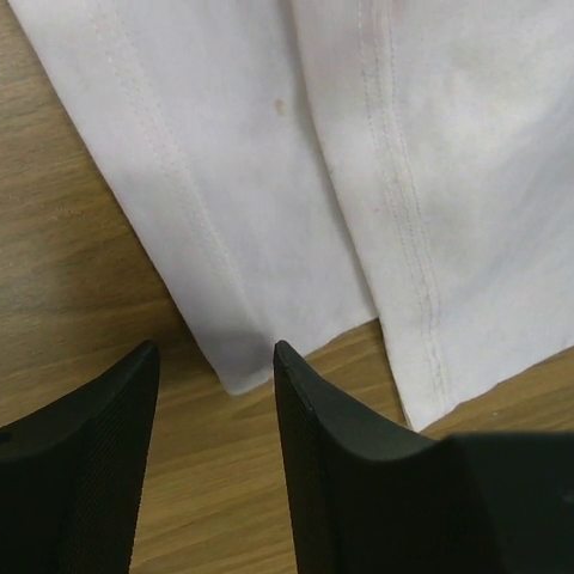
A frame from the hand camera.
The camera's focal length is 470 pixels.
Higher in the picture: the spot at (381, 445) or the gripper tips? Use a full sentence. The gripper tips are higher in the picture.
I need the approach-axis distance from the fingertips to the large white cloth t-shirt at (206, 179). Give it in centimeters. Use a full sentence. In the gripper's forward direction, the gap from the tips to the large white cloth t-shirt at (206, 179) measures 3 cm.
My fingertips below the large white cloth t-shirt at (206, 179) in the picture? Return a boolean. True.
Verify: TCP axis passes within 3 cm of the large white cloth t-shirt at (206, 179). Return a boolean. false
